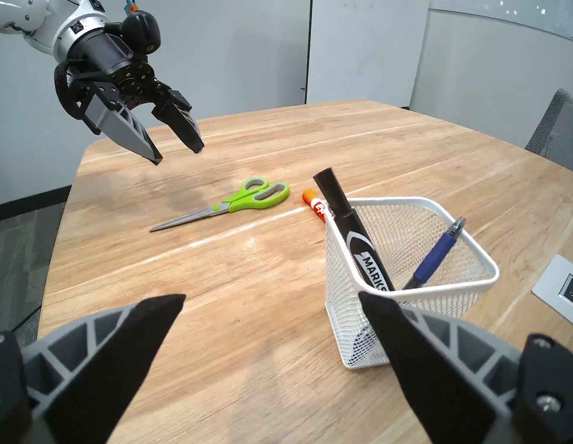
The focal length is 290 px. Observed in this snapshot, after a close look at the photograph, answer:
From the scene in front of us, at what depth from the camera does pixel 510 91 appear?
1966mm

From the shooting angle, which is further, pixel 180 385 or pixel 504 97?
pixel 504 97

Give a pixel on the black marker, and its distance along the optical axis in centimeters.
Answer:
[353, 238], 19.5 centimeters

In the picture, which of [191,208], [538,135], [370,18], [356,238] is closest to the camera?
[356,238]

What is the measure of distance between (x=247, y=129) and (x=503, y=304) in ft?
2.00

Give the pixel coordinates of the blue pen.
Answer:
(433, 257)

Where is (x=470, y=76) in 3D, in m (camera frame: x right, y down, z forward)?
(1.525, -1.193, 2.189)

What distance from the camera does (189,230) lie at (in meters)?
0.36

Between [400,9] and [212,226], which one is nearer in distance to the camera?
[212,226]

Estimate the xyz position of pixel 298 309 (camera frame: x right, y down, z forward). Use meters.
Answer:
(0.013, 0.083, 0.274)

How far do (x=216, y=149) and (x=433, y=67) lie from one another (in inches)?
104.41

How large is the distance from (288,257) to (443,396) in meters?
0.27

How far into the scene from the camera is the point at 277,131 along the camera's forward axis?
693 millimetres

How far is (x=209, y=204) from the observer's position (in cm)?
41.5

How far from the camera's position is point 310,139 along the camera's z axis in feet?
2.14

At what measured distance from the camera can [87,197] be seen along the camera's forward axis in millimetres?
416

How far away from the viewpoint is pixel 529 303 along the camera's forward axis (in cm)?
28.6

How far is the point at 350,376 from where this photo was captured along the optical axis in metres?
0.22

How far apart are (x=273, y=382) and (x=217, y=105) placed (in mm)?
2055
